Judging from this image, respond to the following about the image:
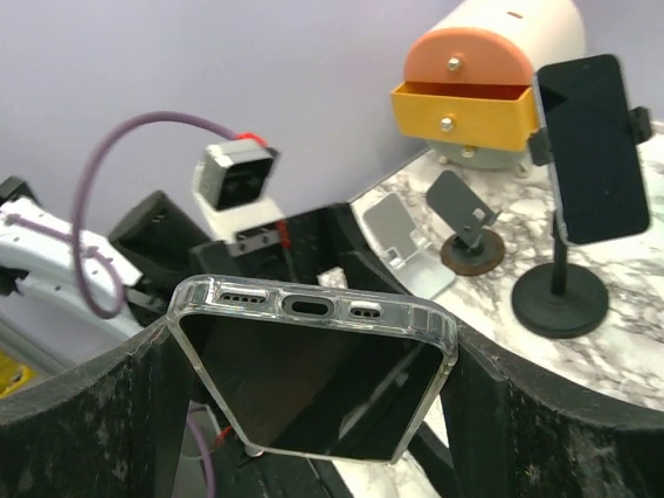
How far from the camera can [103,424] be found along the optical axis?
0.083m

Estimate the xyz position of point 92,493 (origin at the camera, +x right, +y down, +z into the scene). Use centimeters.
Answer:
(-4.2, 4.3, 7.9)

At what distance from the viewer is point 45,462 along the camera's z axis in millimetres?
67

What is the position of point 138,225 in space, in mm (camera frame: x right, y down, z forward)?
(-143, -18, 338)

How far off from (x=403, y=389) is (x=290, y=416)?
0.143 ft

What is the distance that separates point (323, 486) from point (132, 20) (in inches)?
25.69

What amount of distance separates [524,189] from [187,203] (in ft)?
1.829

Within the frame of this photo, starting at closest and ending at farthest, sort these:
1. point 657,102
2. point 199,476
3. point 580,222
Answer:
point 580,222, point 199,476, point 657,102

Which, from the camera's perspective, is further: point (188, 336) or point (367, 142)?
point (367, 142)

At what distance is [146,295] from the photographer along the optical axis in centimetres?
41.3

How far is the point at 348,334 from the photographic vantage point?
11.1 cm

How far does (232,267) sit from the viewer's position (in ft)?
0.924

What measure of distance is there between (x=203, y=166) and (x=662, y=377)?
49.9 centimetres

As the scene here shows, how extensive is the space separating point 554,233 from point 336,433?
16.56 inches

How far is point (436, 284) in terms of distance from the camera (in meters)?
0.656

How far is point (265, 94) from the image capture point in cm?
76.4

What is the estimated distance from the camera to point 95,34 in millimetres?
616

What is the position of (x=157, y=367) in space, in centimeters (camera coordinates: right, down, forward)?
(-4.2, 2.8, 10.8)

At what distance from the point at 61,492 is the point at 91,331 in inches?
32.56

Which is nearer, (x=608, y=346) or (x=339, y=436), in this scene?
(x=339, y=436)

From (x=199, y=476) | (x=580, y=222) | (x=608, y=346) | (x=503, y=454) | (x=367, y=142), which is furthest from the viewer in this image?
(x=367, y=142)

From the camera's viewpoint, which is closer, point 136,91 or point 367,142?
point 136,91

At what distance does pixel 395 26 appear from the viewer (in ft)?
2.676
